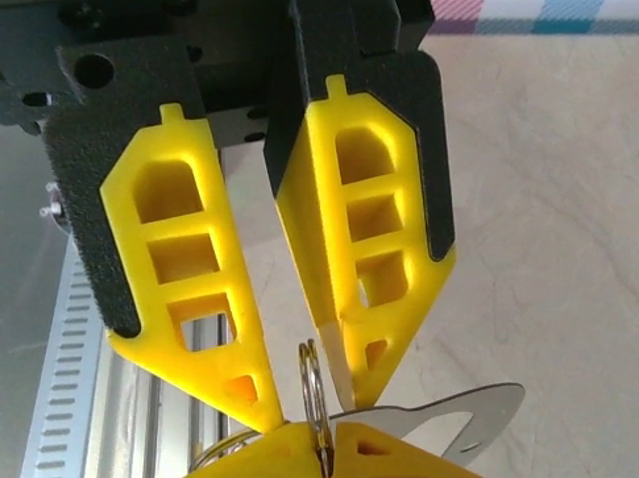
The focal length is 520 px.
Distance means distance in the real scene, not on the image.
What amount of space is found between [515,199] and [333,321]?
17.84 inches

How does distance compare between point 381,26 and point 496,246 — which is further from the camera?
point 496,246

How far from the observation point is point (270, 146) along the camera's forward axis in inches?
5.53

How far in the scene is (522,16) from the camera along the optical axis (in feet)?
2.406

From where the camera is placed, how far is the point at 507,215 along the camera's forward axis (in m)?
0.501

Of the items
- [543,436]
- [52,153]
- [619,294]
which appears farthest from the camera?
[619,294]

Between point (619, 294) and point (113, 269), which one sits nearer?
point (113, 269)

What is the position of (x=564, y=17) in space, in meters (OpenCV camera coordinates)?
(0.349, -0.314, 0.744)

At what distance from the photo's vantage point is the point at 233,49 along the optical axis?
0.346ft

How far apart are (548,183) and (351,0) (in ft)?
1.603

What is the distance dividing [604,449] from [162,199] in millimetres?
401

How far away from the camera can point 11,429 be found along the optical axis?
0.353 metres

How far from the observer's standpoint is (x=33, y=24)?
86 millimetres

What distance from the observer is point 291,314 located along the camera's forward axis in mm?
421

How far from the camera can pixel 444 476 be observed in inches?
2.75

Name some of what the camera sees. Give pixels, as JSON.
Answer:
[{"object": "flat silvery metal plate", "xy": [464, 418]}]

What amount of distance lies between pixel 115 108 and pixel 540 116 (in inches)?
23.25

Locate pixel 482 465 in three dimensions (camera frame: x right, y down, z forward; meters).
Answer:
(0.116, 0.161, 0.360)
